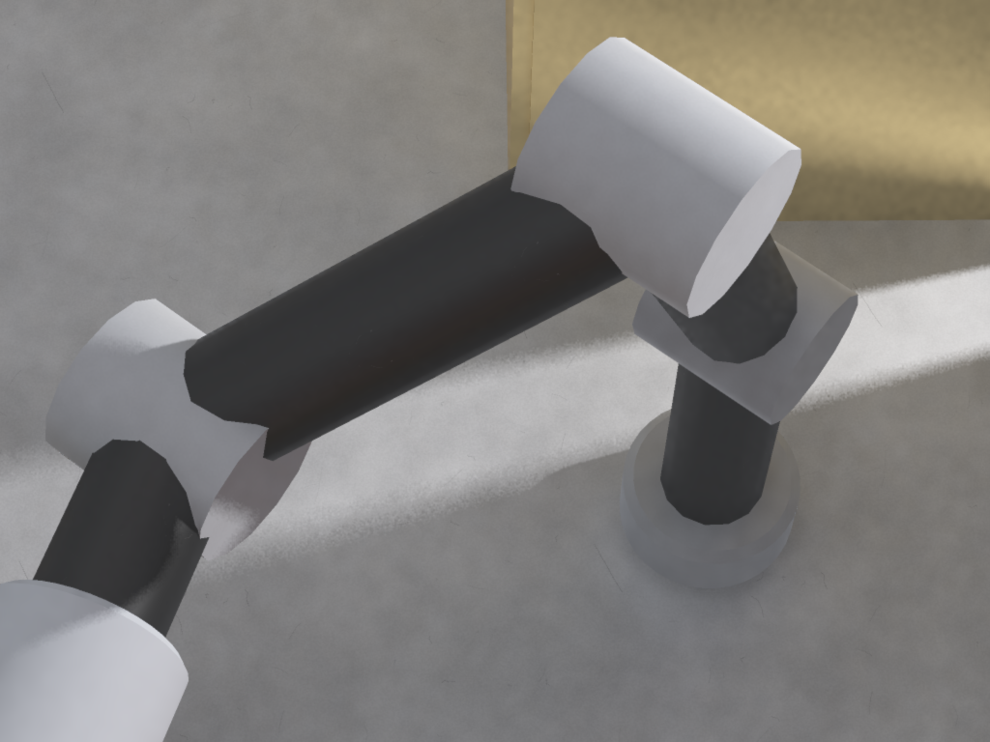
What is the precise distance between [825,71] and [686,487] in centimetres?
17.3

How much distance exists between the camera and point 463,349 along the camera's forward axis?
74.4 cm

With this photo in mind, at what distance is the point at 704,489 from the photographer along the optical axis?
1.026 meters

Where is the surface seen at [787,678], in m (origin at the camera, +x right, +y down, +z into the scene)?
(0.117, 0.124, 1.065)

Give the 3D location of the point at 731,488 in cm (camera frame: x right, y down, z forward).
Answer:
(9.1, 4.5, 102.3)

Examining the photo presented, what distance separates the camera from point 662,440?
107.2 cm

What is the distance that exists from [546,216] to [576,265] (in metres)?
0.016

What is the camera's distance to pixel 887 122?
42.60 inches

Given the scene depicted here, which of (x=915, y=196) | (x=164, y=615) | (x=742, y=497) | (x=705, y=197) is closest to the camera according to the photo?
(x=705, y=197)

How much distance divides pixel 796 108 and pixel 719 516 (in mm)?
169

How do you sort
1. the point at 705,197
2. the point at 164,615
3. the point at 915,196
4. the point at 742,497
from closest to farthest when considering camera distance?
the point at 705,197 < the point at 164,615 < the point at 742,497 < the point at 915,196

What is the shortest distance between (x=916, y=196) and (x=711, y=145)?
0.454 meters

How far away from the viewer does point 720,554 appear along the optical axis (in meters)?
1.051

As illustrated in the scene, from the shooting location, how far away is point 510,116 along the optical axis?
1083 millimetres

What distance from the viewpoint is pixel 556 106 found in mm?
709

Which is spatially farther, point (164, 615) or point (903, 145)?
point (903, 145)

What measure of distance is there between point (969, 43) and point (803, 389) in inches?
6.91

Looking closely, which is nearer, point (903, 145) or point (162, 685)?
point (162, 685)

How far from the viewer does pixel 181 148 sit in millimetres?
1170

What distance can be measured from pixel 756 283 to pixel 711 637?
0.291 m

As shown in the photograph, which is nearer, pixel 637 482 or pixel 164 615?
pixel 164 615

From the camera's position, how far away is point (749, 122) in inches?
28.16

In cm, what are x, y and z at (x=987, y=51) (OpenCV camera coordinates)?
(19.2, -12.5, 103.5)
